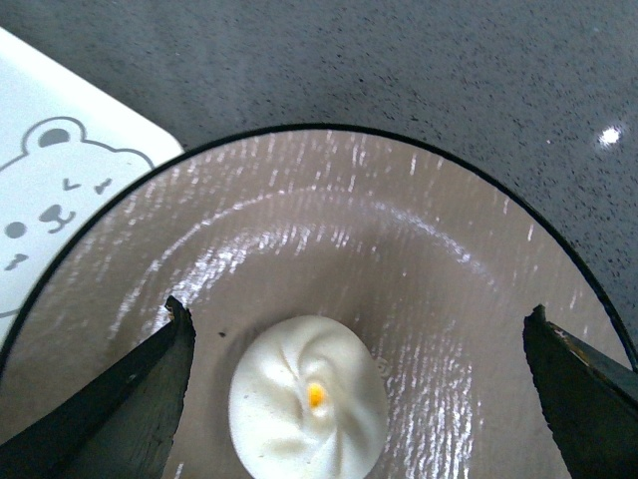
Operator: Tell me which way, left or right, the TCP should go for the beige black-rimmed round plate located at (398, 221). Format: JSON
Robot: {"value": "right"}
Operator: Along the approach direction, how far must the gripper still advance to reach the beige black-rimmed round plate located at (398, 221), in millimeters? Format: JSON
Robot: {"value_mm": 82}
